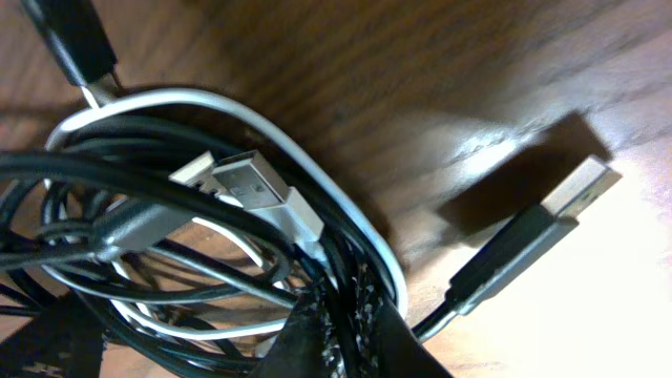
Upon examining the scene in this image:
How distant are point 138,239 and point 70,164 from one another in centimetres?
2.5

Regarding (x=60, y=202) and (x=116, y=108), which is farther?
(x=60, y=202)

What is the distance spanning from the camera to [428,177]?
0.081 metres

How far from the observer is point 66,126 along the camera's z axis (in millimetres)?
95

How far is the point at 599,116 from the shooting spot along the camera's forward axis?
6.4cm

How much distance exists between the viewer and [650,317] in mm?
92

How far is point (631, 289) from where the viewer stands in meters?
0.087

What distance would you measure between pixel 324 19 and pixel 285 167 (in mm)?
38

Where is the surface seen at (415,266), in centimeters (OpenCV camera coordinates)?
(2.4, 2.3, 10.0)

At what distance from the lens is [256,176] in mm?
79

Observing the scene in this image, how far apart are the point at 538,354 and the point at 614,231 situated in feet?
0.187

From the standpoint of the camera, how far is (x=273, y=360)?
6.2 centimetres

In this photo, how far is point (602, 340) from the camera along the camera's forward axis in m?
0.101

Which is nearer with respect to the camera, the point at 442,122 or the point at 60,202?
the point at 442,122

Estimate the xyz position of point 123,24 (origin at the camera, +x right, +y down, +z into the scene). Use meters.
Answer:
(-0.047, -0.037, 0.076)

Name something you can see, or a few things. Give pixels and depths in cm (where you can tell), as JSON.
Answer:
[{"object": "white strand", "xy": [259, 121]}, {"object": "black USB plug", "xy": [546, 214], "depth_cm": 7.2}, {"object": "white USB plug", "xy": [257, 184], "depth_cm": 8.1}]

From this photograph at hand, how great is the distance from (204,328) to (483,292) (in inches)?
4.66

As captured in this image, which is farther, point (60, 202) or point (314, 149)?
point (60, 202)
